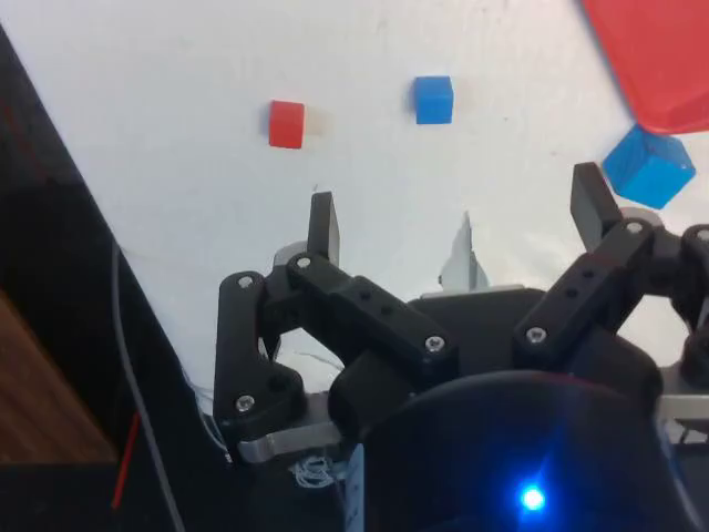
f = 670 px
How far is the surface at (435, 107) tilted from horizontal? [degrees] 1
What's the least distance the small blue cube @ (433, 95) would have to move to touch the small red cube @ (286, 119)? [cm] 9.6
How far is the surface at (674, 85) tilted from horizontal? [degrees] 3
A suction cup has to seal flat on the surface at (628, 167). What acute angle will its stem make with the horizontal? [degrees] 2
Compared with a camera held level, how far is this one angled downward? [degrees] 42
